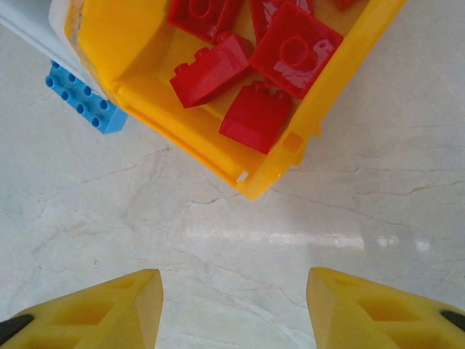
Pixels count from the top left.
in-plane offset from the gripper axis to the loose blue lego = 11 cm left, then 3 cm up
